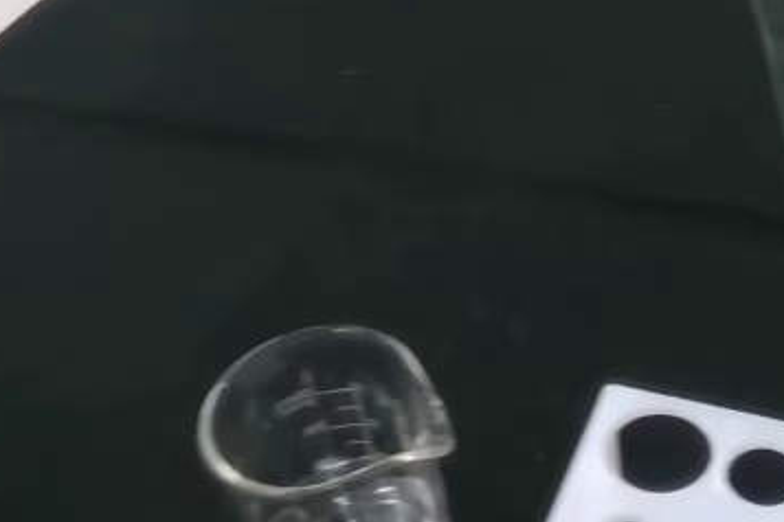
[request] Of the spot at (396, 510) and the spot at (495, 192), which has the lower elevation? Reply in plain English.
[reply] Of the spot at (396, 510) and the spot at (495, 192), the spot at (495, 192) is lower.
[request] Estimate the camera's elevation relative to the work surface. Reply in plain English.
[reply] The lens's height over the work surface is 397 mm.
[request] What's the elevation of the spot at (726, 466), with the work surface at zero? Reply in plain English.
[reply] Relative to the work surface, the height of the spot at (726, 466) is 89 mm.
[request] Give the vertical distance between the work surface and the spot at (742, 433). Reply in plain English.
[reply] Measured up from the work surface, the spot at (742, 433) is at 89 mm.
